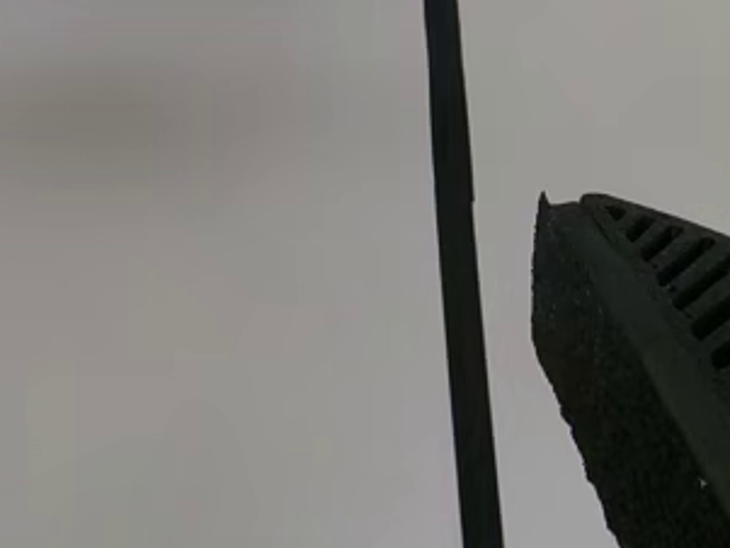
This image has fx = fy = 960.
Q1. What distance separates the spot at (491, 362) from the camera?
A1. That's 45.1 cm.

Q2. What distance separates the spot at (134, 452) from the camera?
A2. That's 41.8 cm.

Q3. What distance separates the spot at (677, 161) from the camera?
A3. That's 49.8 cm.

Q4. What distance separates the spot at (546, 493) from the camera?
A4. That's 43.5 cm.

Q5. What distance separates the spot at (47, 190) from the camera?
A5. That's 45.0 cm.

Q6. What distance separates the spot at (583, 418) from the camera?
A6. That's 10.4 cm.

